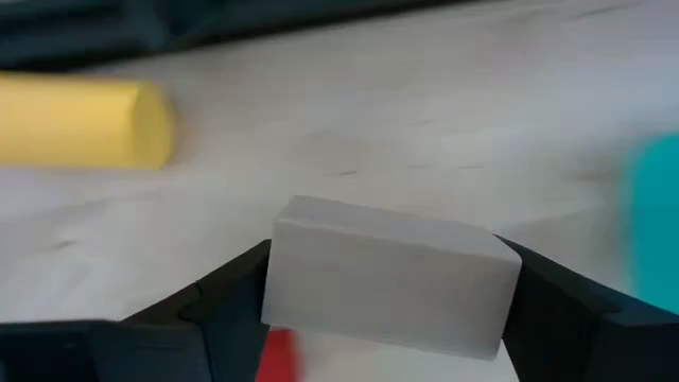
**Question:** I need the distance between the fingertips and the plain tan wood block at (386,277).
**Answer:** around 0.029 m

